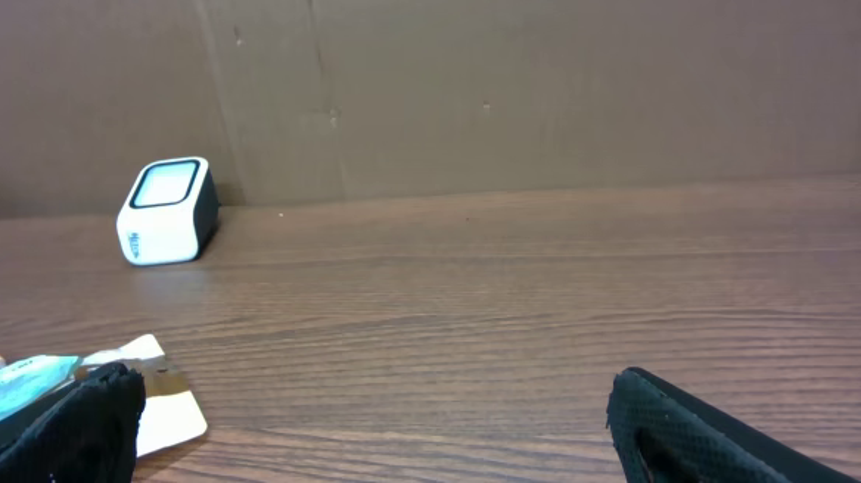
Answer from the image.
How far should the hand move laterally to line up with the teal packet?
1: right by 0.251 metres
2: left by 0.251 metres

2: left by 0.251 metres

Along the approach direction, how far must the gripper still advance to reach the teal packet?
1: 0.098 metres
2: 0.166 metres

2: 0.166 metres

